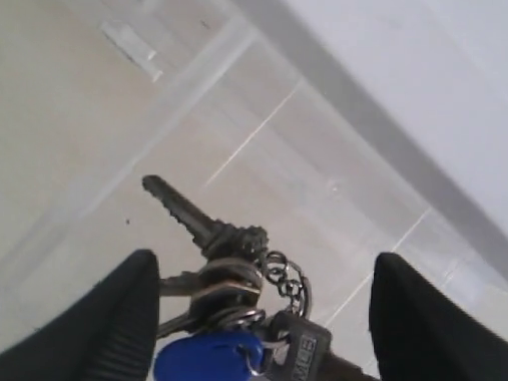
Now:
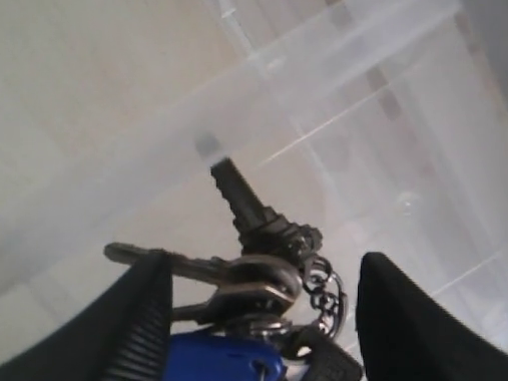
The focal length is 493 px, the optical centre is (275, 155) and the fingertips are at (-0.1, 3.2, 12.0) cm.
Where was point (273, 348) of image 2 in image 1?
[252, 335]
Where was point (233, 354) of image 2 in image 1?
[218, 345]
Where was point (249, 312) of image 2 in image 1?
[224, 308]
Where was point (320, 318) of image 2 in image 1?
[291, 304]
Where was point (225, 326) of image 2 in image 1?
[207, 325]
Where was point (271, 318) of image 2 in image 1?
[243, 309]
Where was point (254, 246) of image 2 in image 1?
[215, 255]
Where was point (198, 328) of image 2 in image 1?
[187, 334]
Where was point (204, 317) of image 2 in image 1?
[188, 323]
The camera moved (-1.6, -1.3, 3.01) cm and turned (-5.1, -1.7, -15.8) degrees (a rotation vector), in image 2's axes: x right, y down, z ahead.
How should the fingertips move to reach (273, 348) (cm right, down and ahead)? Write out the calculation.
In image 1: (252, 335)
Lens distortion: small
Without the rotation = (252, 335) rotated by (5.1, 1.7, 15.8) degrees = (226, 276)
Parallax in y = 276 - 348 = -72 px
Pixels from centre = 276 - 155 = 121 px
Depth = (focal length * move down - pixels from centre * move ahead) / parallax = (493 * (-1.3) - 121 * 3.01) / (-72) = (-640.9 - 364.21) / (-72) = -1005.11 / (-72) = 14.0 cm
Right of the camera = (x - centre x) * depth / focal length = (273 - 275) * 14.0 / 493 = -0.1 cm
Down from the camera = (y - centre y) * depth / focal length = (348 - 155) * 14.0 / 493 = 5.5 cm
From the fingertips = (right, down, depth) - fingertips = (-0.1, 5.5, 14.0) - (-0.1, 3.2, 12.0) = (0.0, 2.3, 2.0) cm
Between the fingers? no
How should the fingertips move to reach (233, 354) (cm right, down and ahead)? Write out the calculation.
In image 1: (218, 345)
Lens distortion: small
Without the rotation = (218, 345) rotated by (5.1, 1.7, 15.8) degrees = (192, 276)
Parallax in y = 276 - 354 = -78 px
Pixels from centre = 276 - 155 = 121 px
Depth = (focal length * move down - pixels from centre * move ahead) / parallax = (493 * (-1.3) - 121 * 3.01) / (-78) = (-640.9 - 364.21) / (-78) = -1005.11 / (-78) = 12.9 cm
Right of the camera = (x - centre x) * depth / focal length = (233 - 275) * 12.9 / 493 = -1.1 cm
Down from the camera = (y - centre y) * depth / focal length = (354 - 155) * 12.9 / 493 = 5.2 cm
From the fingertips = (right, down, depth) - fingertips = (-1.1, 5.2, 12.9) - (-0.1, 3.2, 12.0) = (-1.0, 2.0, 0.9) cm
Between the fingers? no
